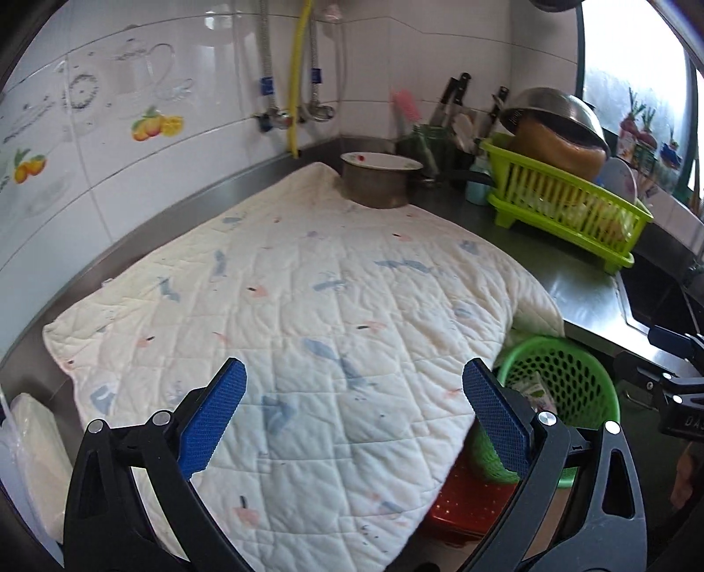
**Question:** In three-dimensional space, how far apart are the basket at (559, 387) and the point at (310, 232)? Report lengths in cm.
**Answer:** 59.4

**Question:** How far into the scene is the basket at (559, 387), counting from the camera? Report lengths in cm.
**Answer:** 40.0

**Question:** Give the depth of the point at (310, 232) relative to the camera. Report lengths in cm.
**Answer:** 50.8

